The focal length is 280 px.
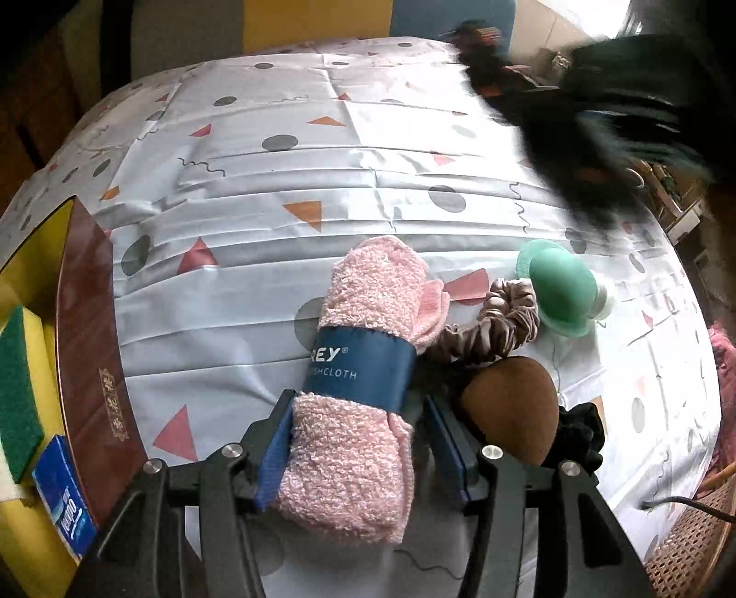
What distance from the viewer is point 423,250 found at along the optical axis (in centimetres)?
16.6

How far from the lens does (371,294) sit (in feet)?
0.358

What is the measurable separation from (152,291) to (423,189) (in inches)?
7.68

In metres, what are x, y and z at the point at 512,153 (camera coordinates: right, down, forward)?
(0.172, -0.190, 0.246)

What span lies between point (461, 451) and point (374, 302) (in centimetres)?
6.1

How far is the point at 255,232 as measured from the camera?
0.155 m

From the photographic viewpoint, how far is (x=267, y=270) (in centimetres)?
14.5

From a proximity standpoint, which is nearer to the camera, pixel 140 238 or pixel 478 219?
pixel 140 238

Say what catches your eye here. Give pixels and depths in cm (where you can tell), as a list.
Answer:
- brown satin scrunchie [492,326]: 11.5 cm
- black scrunchie [582,434]: 9.3 cm
- rolled pink washcloth [361,410]: 9.0 cm
- brown teardrop sponge [515,405]: 9.2 cm
- blue packet [65,502]
- green silicone scrubber [561,290]: 14.2 cm

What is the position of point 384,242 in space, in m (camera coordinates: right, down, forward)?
(0.010, -0.035, 0.123)

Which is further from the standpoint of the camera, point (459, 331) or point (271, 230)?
point (271, 230)

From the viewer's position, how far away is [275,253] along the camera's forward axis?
150 millimetres

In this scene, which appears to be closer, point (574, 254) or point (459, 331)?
point (459, 331)

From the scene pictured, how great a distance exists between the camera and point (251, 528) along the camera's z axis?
0.093m

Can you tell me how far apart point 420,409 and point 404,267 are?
0.211ft

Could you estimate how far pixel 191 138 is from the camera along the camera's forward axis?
20.0 centimetres

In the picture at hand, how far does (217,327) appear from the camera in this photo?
12.9cm

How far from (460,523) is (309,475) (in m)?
0.083
